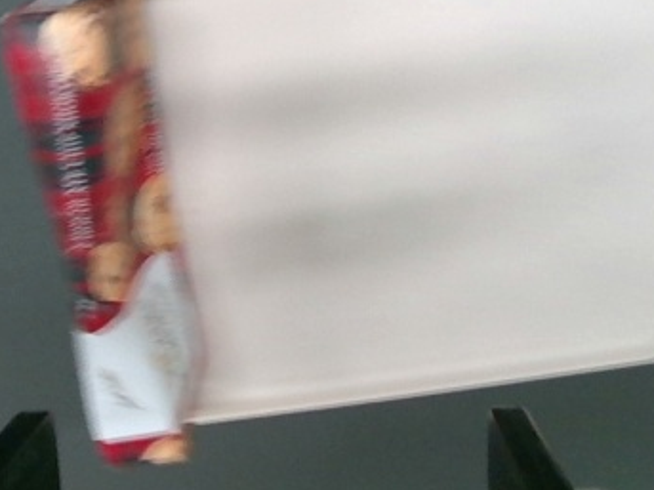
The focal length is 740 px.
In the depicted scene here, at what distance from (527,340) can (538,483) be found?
34.6 cm

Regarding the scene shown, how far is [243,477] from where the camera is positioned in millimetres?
489

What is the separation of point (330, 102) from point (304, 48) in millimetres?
32

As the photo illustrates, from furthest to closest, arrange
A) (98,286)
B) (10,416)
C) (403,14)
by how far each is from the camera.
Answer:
(10,416) → (403,14) → (98,286)

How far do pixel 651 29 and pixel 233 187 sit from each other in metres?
0.24

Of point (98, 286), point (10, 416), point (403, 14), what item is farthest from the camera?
point (10, 416)

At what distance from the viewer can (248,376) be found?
0.46 meters

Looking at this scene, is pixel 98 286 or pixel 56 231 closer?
pixel 98 286

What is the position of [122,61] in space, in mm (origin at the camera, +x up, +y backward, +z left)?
(81, -319, 90)

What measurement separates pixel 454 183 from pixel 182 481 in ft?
0.85

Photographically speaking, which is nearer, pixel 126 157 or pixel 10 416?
pixel 126 157

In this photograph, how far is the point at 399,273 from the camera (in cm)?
43.1

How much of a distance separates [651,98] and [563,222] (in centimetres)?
8.3

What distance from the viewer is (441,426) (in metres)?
0.48

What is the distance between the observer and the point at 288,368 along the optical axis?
0.45 m

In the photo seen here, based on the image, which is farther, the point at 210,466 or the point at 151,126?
the point at 210,466

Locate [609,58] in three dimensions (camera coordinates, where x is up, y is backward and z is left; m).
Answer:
(0.099, -0.384, -0.149)

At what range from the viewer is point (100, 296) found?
11.70 inches

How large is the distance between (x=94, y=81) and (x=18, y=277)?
0.19m

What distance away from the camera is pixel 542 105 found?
0.39 metres

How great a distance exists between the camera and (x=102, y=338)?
30.5 centimetres

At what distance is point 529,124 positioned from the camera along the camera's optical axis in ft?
1.30

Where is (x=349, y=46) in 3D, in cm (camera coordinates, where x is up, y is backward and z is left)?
(10.2, -37.4, -1.2)
